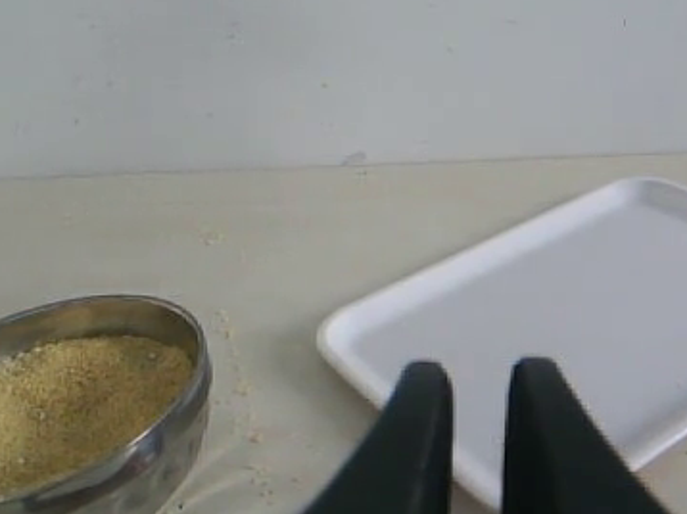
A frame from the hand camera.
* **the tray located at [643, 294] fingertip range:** 41 centimeters
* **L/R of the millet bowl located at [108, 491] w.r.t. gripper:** left
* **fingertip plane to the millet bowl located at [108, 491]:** 19 centimeters
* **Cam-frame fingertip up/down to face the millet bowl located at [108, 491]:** down
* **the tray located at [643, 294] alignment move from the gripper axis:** right by 9 centimeters / down by 17 centimeters
